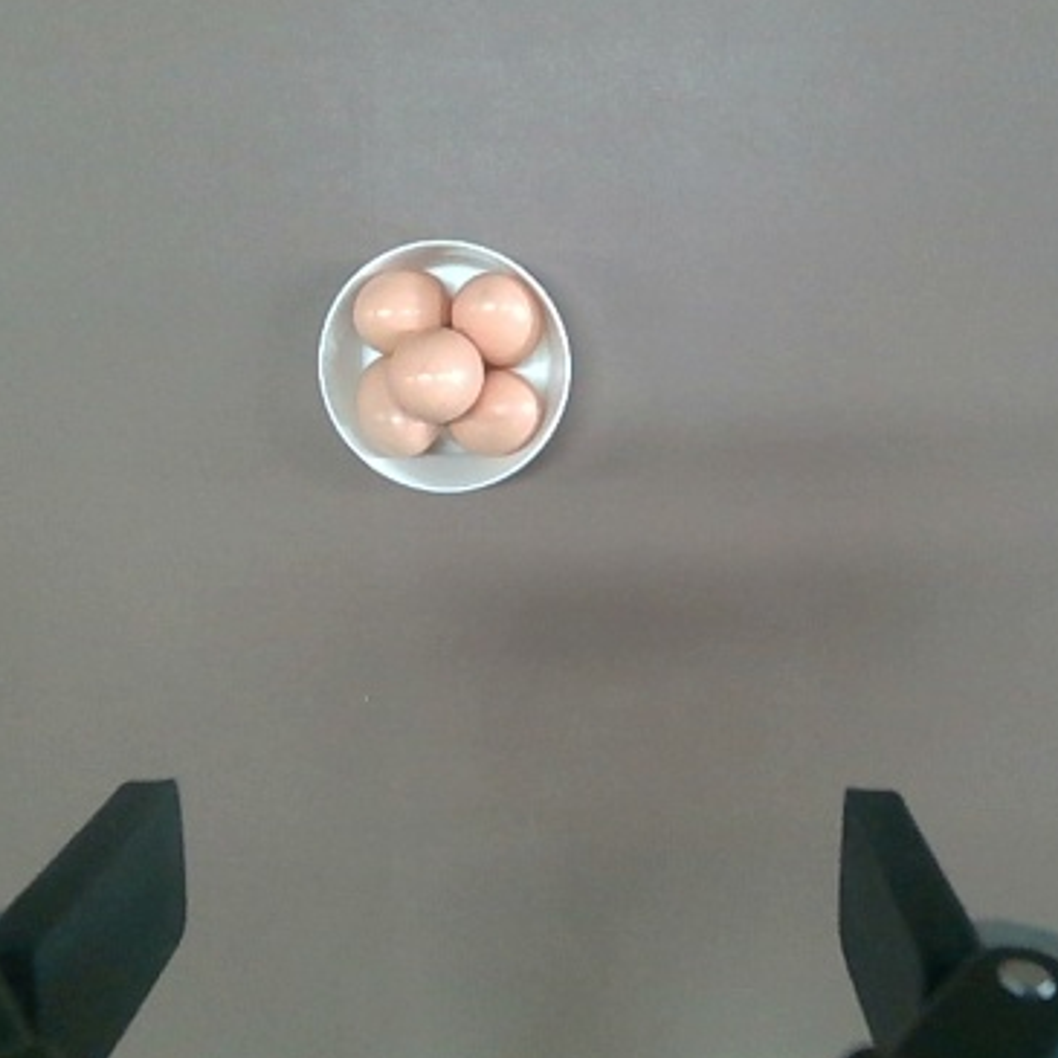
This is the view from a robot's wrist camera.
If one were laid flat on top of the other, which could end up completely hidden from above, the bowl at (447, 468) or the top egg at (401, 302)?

The top egg.

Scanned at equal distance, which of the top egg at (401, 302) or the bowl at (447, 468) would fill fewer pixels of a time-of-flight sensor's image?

The top egg.

